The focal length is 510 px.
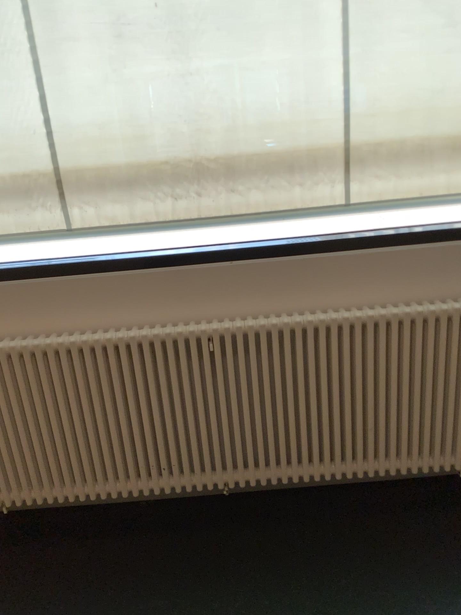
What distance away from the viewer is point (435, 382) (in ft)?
6.59

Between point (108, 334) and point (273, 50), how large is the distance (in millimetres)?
1269

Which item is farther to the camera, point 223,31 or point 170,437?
point 170,437

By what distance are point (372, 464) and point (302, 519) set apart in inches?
14.5

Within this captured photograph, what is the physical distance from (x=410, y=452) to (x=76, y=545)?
55.8 inches

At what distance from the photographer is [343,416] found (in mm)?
2064

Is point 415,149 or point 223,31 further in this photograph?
point 415,149

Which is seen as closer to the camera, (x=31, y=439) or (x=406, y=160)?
(x=31, y=439)

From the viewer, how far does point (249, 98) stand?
199cm

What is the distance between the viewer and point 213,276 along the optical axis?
1.99m

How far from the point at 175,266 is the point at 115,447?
797mm

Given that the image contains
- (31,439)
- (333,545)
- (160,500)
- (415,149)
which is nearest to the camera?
(333,545)

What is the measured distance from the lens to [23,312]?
202 cm

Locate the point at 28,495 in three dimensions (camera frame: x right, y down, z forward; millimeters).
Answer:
(-868, 808, 2197)

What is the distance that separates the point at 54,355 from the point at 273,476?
40.4 inches

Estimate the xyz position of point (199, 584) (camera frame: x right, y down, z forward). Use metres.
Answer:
(-0.11, 1.01, 1.86)

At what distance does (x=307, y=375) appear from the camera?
201cm

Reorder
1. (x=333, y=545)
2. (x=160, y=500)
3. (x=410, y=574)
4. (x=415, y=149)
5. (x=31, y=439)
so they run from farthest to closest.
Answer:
1. (x=415, y=149)
2. (x=160, y=500)
3. (x=31, y=439)
4. (x=333, y=545)
5. (x=410, y=574)

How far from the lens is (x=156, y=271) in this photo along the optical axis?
1996 millimetres

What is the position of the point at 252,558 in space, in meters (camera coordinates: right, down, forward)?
(0.08, 0.95, 1.95)

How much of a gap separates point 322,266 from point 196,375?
2.13 ft

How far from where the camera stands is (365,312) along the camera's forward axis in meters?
1.92

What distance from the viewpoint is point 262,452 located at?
2.14 meters
